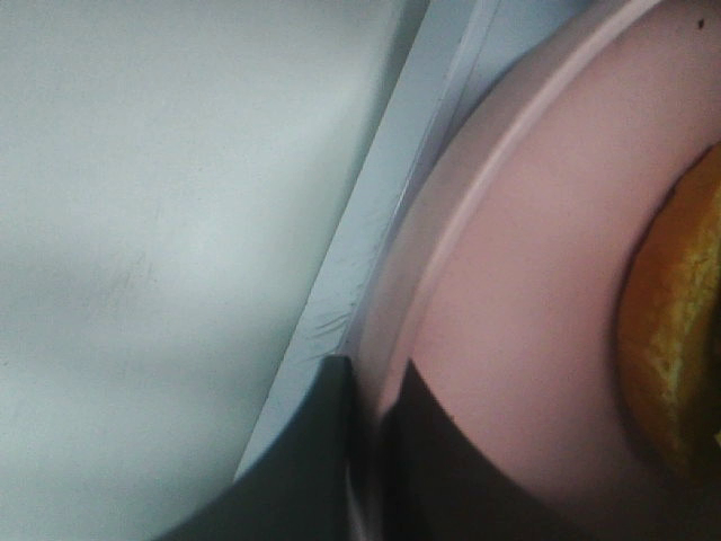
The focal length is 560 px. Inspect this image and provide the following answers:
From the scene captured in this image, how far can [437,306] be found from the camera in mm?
117

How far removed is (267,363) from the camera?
21.7 cm

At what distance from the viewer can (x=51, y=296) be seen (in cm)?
17.4

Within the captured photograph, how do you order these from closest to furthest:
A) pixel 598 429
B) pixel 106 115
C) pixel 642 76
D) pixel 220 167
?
pixel 642 76 → pixel 598 429 → pixel 106 115 → pixel 220 167

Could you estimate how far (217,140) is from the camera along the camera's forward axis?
0.193 metres

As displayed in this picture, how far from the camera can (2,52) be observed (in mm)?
157

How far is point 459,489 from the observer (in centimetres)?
7.1

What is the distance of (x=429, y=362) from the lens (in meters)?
0.120

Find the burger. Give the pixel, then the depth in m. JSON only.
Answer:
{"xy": [675, 328], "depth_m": 0.130}

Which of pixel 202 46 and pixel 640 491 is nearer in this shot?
pixel 640 491

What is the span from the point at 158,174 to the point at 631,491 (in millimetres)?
169

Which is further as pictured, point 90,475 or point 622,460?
point 90,475

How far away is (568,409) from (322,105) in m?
0.134

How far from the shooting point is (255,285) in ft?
0.685

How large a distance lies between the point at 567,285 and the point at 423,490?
77 mm

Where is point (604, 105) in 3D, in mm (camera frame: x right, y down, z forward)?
(50, -30, 117)

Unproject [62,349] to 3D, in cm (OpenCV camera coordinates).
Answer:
(-9.4, 3.2, 17.8)

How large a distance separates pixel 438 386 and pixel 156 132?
0.122m

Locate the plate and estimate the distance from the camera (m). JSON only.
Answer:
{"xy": [528, 282], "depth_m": 0.127}
